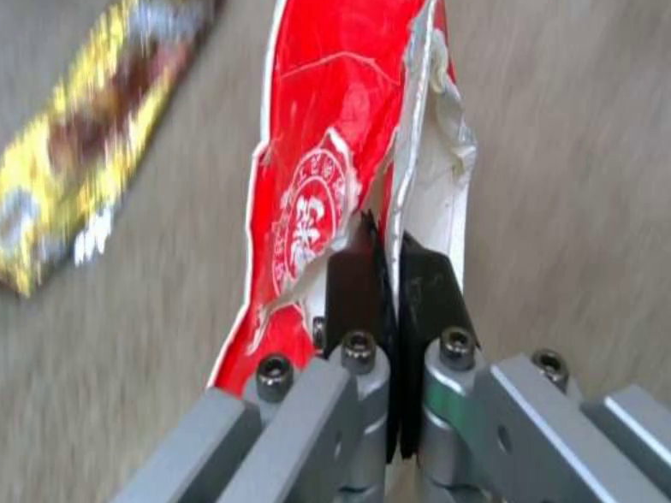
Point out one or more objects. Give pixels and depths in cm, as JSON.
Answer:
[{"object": "red snack packet", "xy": [334, 166], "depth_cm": 14.2}]

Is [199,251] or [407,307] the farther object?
[199,251]

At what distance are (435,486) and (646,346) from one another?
17.2cm

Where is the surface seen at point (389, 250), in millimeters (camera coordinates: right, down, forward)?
(16, 0, 119)

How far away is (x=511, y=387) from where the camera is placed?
7.5cm

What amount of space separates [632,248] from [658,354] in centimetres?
4.3

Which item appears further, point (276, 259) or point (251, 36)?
point (251, 36)

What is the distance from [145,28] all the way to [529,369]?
1.041 ft

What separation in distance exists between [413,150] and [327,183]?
0.034m

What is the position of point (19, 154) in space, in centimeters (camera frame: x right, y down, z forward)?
(-20.9, -4.8, 27.9)

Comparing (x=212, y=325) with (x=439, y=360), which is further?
(x=212, y=325)

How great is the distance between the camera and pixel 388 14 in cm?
14.2

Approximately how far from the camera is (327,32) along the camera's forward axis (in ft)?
0.499

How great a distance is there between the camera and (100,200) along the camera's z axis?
27.7 cm

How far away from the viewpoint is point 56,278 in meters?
0.274

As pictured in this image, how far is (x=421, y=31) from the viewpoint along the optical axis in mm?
127

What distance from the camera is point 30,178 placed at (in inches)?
10.89

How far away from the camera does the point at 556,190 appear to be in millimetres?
236
